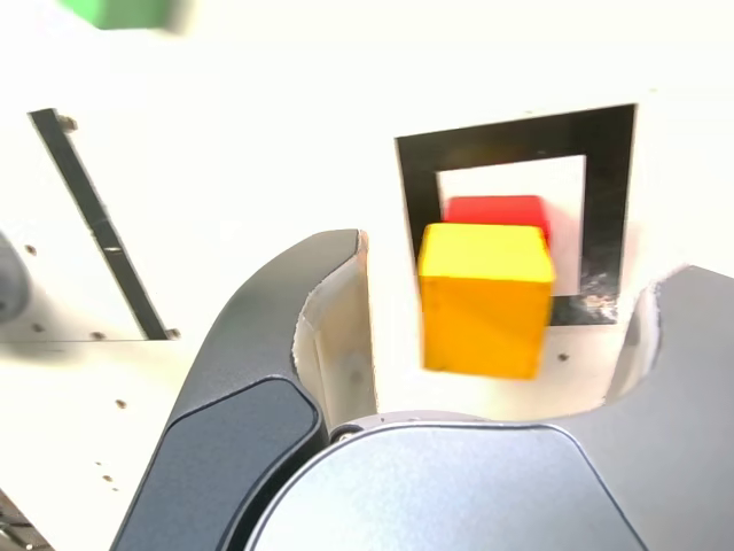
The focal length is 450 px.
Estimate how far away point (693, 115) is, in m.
0.173
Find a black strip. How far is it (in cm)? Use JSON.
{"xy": [96, 224], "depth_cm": 26.2}
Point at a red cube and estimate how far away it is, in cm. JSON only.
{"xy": [496, 211], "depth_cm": 20.4}
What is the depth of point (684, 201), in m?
0.189
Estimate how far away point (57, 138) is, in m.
0.238
